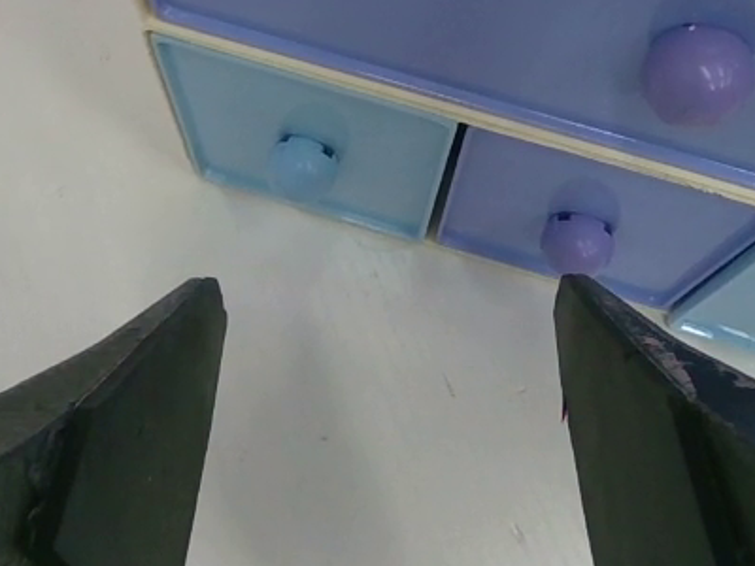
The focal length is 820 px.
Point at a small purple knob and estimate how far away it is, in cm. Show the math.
Position in the image: (578, 240)
Edge pixels: (540, 244), (614, 244)
Size in pixels = 614 - 540 = 74 px
True size ≈ 1.9 cm
Distance = focal length × true size / size in pixels = 820 × 1.9 / 74 = 21.1 cm
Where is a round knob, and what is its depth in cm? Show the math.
Position in the image: (701, 57)
Edge pixels: (642, 75), (754, 75)
Size in pixels = 754 - 642 = 112 px
True size ≈ 1.9 cm
Distance = focal length × true size / size in pixels = 820 × 1.9 / 112 = 13.9 cm
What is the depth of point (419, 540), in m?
0.22
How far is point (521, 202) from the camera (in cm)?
21.6
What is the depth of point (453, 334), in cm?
24.4
